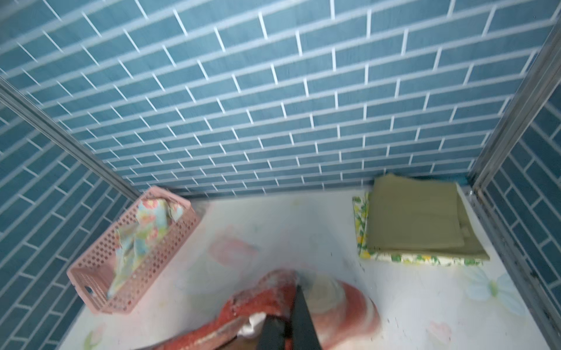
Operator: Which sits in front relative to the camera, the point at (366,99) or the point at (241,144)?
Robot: The point at (366,99).
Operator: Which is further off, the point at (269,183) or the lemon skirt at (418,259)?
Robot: The point at (269,183).
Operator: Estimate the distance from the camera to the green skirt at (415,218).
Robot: 46.7 cm.
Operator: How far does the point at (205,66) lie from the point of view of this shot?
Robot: 43.2 cm.
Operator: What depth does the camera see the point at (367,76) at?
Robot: 40.8 cm.
